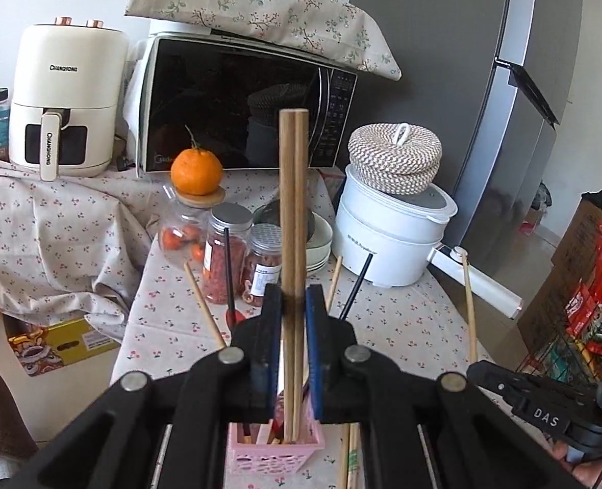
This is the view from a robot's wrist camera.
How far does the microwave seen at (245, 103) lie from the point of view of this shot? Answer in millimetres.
540 millimeters

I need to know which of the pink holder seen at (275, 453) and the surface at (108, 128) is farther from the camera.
the surface at (108, 128)

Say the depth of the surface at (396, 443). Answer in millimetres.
52 millimeters

